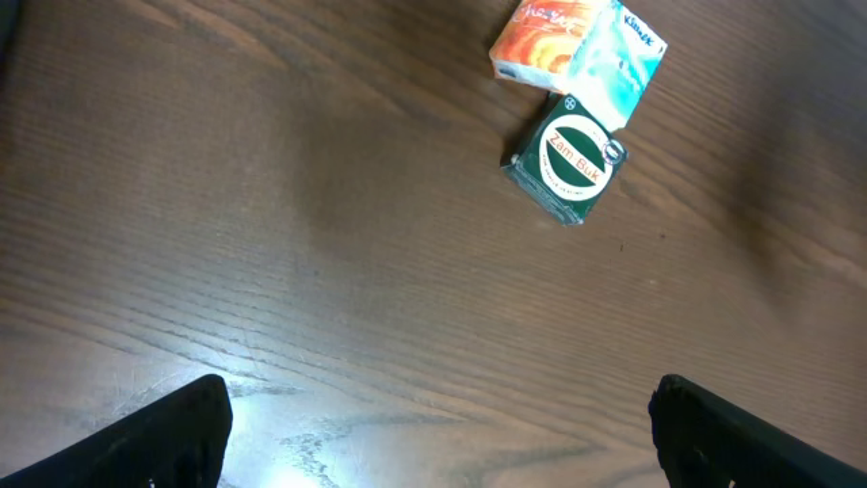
> Across, is the dark green box seen at (566,160) bigger than 10 cm? (Y/N)
N
